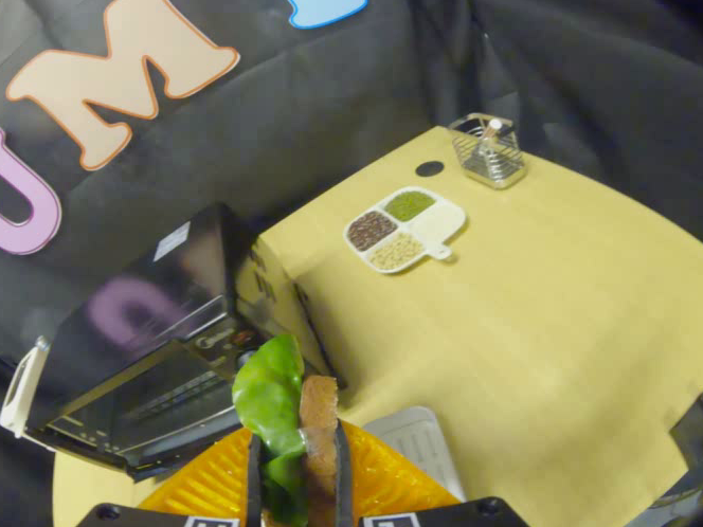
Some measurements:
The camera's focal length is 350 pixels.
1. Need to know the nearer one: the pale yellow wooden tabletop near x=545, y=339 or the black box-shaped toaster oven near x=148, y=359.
black box-shaped toaster oven
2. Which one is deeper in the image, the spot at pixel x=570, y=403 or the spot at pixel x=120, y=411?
spot at pixel x=120, y=411
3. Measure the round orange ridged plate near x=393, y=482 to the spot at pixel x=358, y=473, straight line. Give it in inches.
0.5
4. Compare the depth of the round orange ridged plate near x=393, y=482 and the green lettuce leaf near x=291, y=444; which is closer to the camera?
round orange ridged plate
